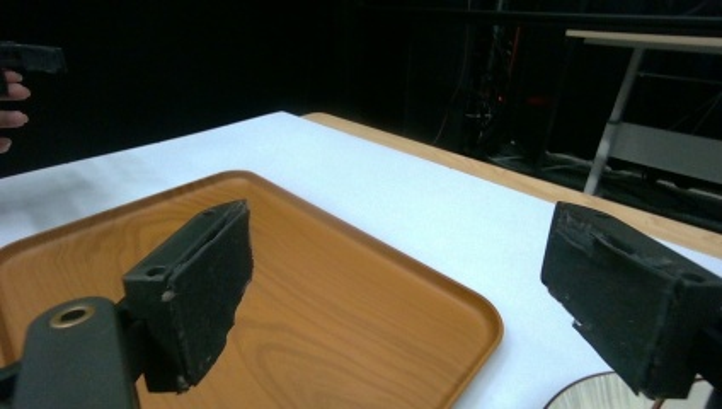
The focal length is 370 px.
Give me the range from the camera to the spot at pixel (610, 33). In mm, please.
1013 millimeters
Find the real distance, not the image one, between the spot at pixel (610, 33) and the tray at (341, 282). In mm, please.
1133 millimeters
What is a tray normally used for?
A tray is normally used for carrying or holding things such as food and drinks.
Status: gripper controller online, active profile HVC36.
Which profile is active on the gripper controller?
The active profile is HVC36.
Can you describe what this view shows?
A brown wood-grain tray sits on a white table with a pale wooden edge, and part of a round striped item shows at the bottom right. Two dark, worn gripper fingers reach in from the left and right. The background is very dark, with part of another table at the right and someone's fingertips by a dark object at the far left.
